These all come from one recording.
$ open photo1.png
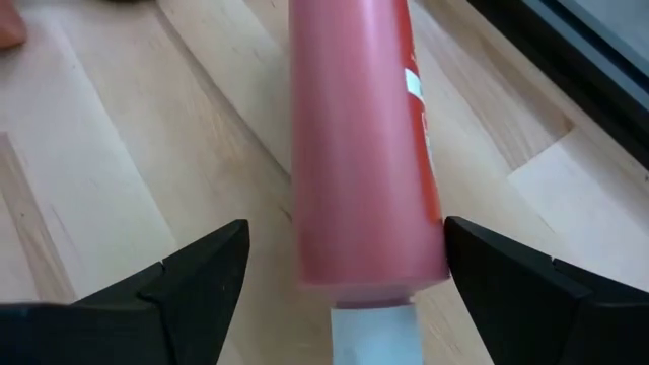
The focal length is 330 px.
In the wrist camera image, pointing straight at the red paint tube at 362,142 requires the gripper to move up.
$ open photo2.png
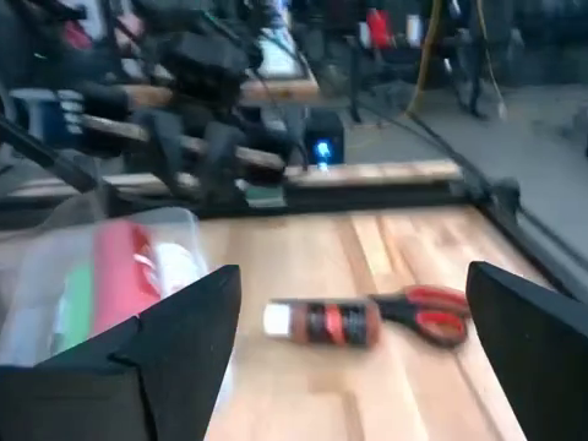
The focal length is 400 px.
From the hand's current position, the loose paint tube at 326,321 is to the left.
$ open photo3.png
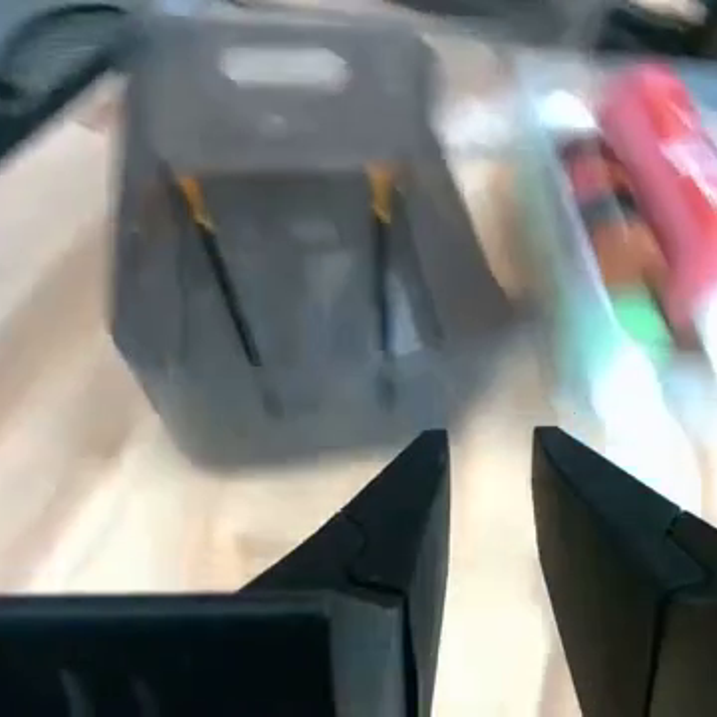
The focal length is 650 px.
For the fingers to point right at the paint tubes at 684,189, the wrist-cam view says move up.
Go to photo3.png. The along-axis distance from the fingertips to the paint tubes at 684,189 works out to 18.5 centimeters.
